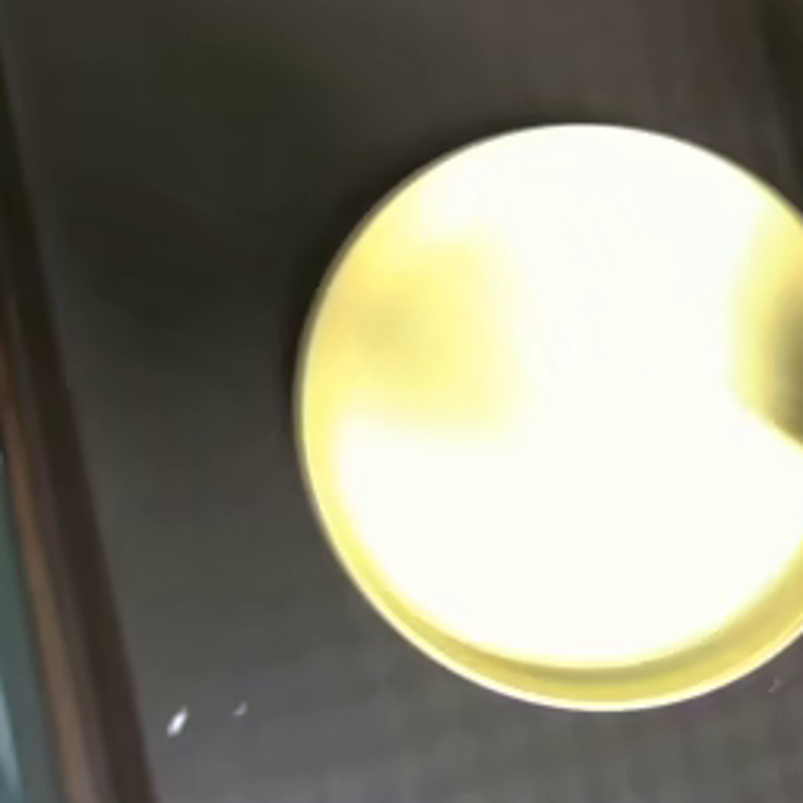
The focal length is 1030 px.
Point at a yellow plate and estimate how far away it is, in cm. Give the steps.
Pixel: (586, 343)
Endpoints: (589, 128), (589, 706)
Apparent span = 706 - 128 = 578 px
True span: about 20.1 cm
Distance = focal length * true span / apparent span = 1030 * 20.1 / 578 = 35.8 cm
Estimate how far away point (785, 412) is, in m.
0.369
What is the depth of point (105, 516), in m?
0.309
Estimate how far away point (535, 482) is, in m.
0.345
